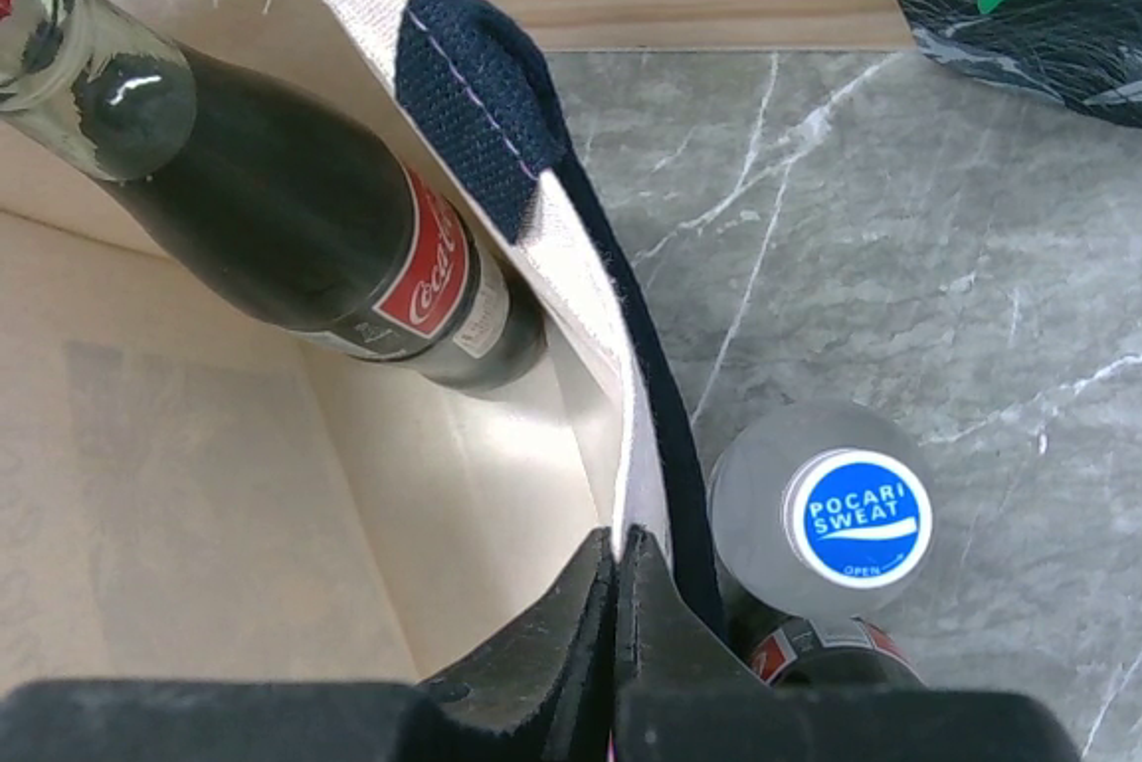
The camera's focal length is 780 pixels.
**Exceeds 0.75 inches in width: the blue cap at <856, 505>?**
yes

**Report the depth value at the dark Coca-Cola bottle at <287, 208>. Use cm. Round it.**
17 centimetres

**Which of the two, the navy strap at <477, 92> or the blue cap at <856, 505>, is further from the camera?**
the blue cap

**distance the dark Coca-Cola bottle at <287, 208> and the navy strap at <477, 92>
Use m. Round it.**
0.07 metres

